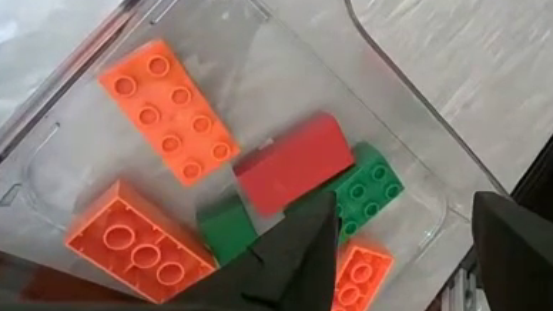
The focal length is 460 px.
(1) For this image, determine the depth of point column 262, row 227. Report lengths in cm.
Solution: about 27.4 centimetres
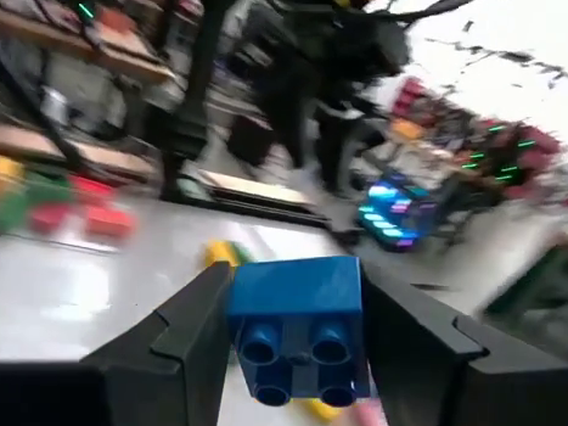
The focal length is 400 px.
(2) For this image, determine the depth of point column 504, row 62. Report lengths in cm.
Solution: about 344.0 centimetres
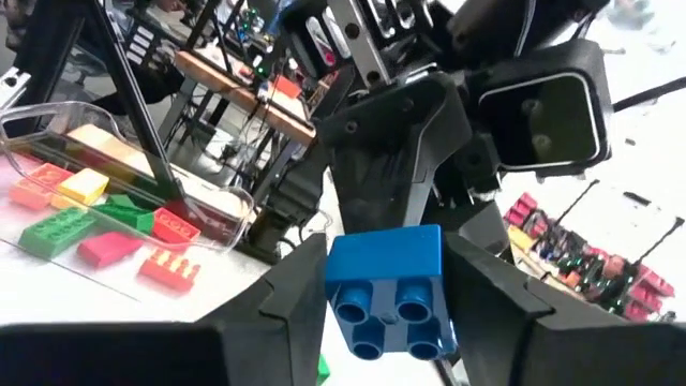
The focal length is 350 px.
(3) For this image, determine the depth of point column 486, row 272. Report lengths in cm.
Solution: about 7.6 centimetres
